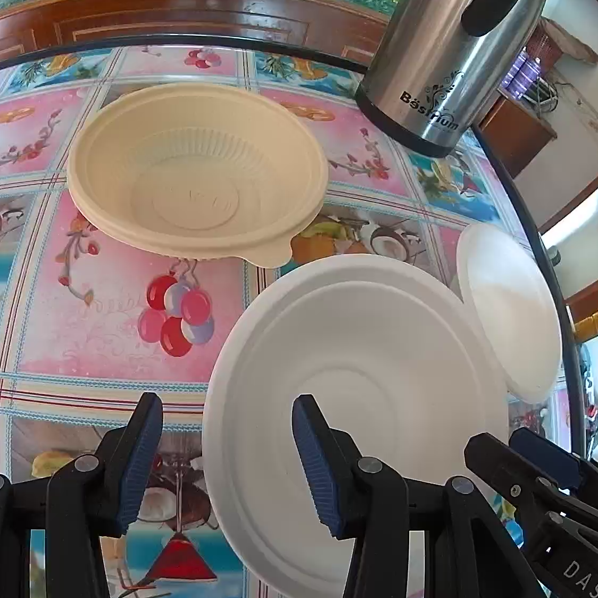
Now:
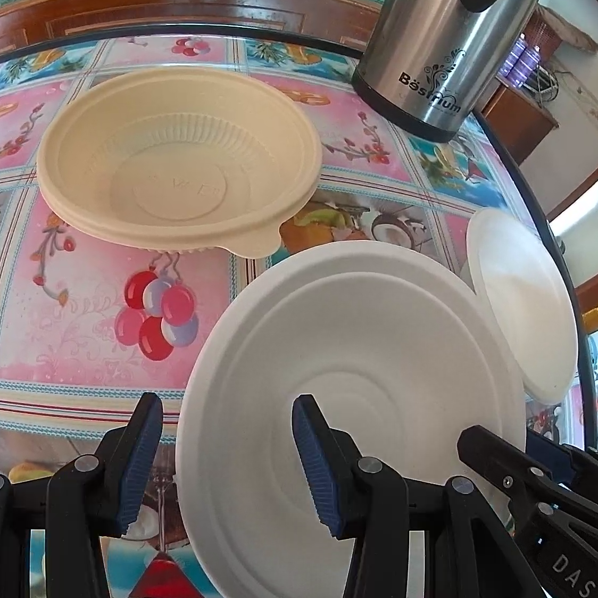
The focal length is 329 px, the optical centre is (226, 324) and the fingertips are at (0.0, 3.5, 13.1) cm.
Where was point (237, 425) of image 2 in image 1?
[252, 416]
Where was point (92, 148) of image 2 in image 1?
[116, 158]
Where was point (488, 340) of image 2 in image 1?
[475, 345]
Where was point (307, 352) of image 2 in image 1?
[312, 352]
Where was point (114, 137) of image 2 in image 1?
[135, 148]
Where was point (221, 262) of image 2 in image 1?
[234, 269]
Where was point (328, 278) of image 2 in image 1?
[331, 286]
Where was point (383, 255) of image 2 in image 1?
[380, 267]
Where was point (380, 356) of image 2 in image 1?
[377, 358]
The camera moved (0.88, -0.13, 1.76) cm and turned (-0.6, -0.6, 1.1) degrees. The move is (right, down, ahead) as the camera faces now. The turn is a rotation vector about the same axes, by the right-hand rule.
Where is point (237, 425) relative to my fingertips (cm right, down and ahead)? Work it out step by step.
Match in image 1: (252, 416)
Lens distortion: small
Without the rotation = (252, 416) rotated by (0.6, 0.6, -1.1) degrees = (257, 412)
Disparity in x = 257 - 237 = 20 px
Pixels from centre = 257 - 226 = 31 px
Depth = (focal length × move right - pixels from centre × move ahead) / disparity = (329 × 0.88 - 31 × 1.76) / 20 = (289.52 - 54.56) / 20 = 234.96 / 20 = 11.7 cm
Right of the camera = (x - centre x) × depth / focal length = (237 - 226) × 11.7 / 329 = 0.4 cm
Down from the camera = (y - centre y) × depth / focal length = (425 - 324) × 11.7 / 329 = 3.6 cm
From the fingertips = (right, down, depth) - fingertips = (0.4, 3.6, 11.7) - (0.0, 3.5, 13.1) = (0.4, 0.1, -1.4) cm
Would the fingertips close on that exact spot? yes
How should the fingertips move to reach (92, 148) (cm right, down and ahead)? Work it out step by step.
Match in image 1: (116, 158)
Lens distortion: too large to triangulate
Estimated depth ≈ 15.7 cm
Right of the camera ≈ -7.6 cm
Down from the camera ≈ -10.1 cm
From the fingertips = (right, down, depth) - fingertips = (-7.6, -10.1, 15.7) - (0.0, 3.5, 13.1) = (-7.6, -13.6, 2.6) cm
Would the fingertips close on that exact spot? no
